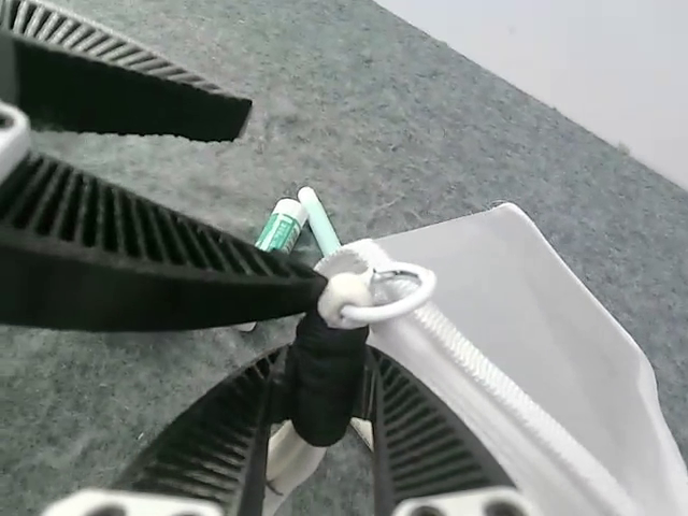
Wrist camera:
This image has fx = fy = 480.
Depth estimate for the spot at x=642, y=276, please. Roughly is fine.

376 mm

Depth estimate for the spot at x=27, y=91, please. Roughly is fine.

119 mm

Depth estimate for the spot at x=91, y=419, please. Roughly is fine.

213 mm

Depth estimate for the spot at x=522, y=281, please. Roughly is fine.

311 mm

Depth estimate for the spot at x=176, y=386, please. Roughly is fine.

228 mm

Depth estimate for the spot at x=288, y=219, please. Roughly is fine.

287 mm

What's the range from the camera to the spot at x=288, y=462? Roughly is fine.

129 mm

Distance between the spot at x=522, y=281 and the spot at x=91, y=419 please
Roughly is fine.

250 mm

